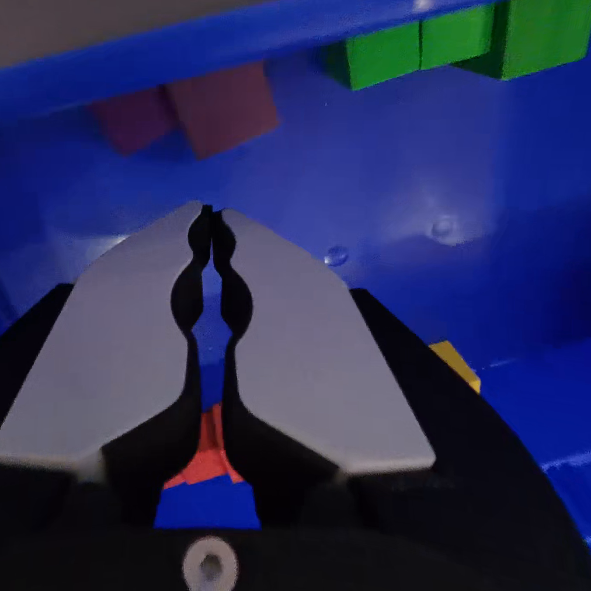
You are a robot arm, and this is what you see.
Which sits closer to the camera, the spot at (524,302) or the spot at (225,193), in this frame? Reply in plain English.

In this photo, of the spot at (524,302) and the spot at (225,193), the one closer to the camera is the spot at (225,193).

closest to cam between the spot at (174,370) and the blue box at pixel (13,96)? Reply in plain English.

Between the blue box at pixel (13,96) and the spot at (174,370), the nearer to the camera turns out to be the blue box at pixel (13,96).

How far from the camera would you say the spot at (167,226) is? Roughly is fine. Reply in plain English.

The camera is separated from the spot at (167,226) by 0.11 metres.

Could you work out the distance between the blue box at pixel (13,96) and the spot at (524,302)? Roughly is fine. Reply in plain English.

The Euclidean distance from the blue box at pixel (13,96) to the spot at (524,302) measures 0.23 metres.

